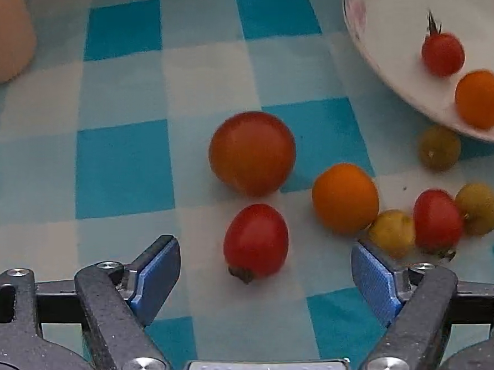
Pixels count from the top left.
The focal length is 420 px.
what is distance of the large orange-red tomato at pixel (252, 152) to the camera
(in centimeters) 20 centimeters or so.
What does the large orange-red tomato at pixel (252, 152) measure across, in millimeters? Looks like 42 millimeters.
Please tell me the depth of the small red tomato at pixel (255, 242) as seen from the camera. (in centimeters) It's about 18 centimeters away.
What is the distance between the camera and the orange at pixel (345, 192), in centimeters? 20 centimeters, roughly.
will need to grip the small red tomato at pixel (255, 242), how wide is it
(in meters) Probably around 0.03 meters.
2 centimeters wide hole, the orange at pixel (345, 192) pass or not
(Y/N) N
